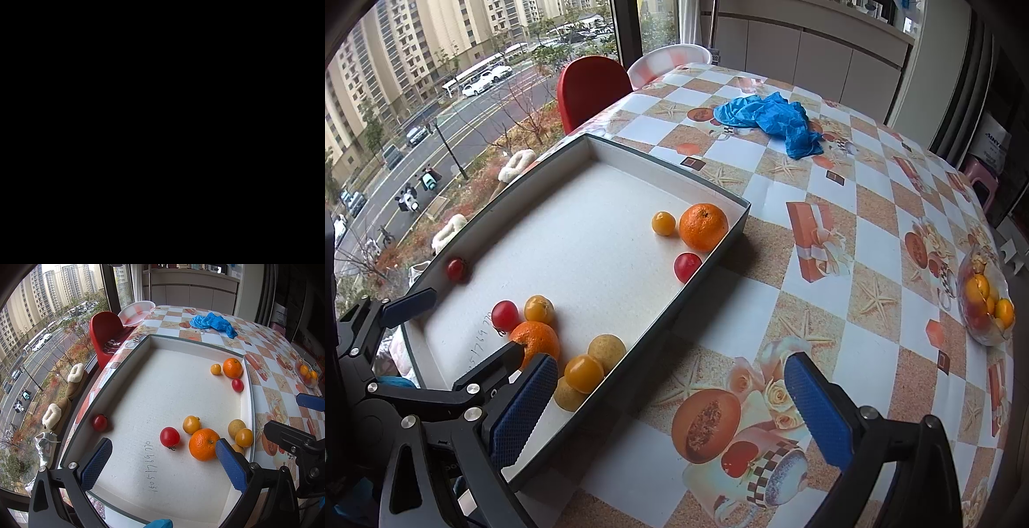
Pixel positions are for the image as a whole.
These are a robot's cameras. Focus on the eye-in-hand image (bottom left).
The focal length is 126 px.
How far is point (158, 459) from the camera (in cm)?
14.0
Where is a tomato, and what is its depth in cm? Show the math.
Location: (169, 437)
Edges: (160, 433), (179, 442)
Span in the image = √((179 - 160)² + (442 - 433)²) = 21 px
Physical span ≈ 2.4 cm
Distance from the camera = focal length × physical span / span in the image = 126 × 2.4 / 21 = 14.4 cm
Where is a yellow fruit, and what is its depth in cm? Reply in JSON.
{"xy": [191, 424], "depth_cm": 14.6}
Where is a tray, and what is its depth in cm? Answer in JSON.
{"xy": [249, 394], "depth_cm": 16.1}
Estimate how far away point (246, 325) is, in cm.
39.9
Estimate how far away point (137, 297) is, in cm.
114.5
